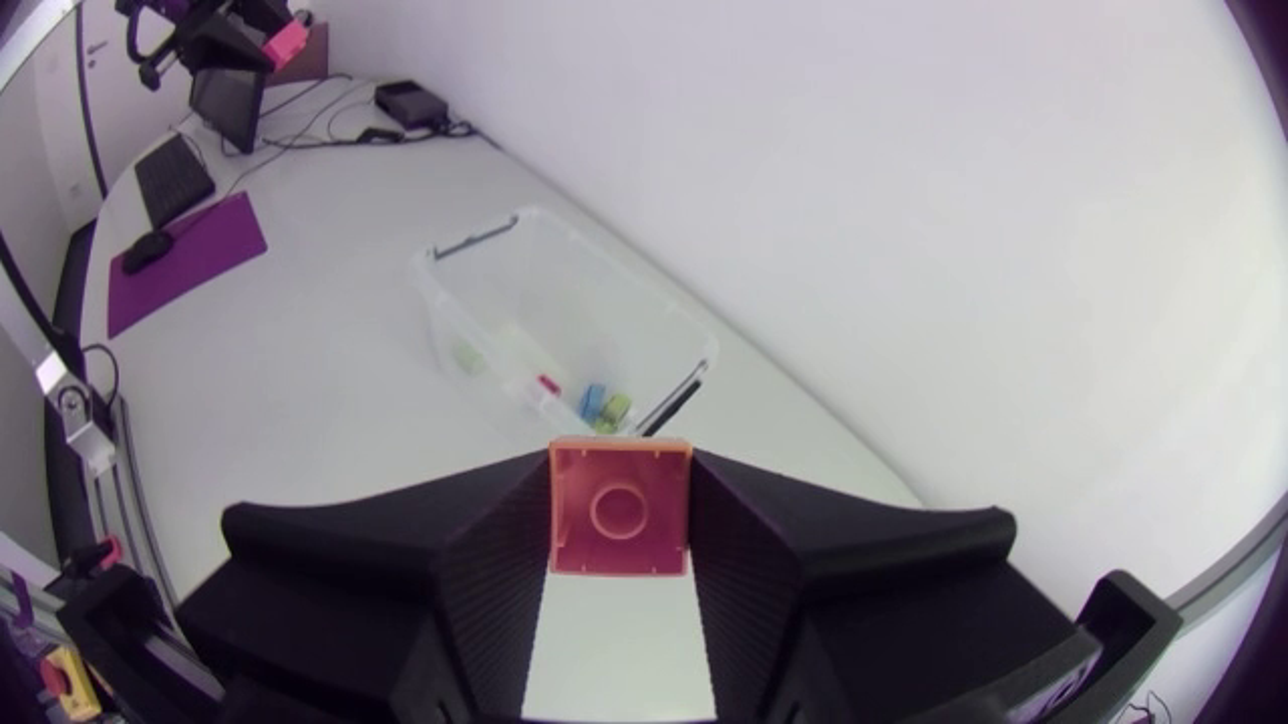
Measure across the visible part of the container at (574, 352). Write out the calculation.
True size: about 22.4 cm
Edge pixels: (484, 413), (606, 256)
Size in the image = sqrt((606 - 484)^2 + (413 - 256)^2) = 199 px
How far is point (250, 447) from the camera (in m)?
0.39
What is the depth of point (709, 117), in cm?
62.8
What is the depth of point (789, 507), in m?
0.06
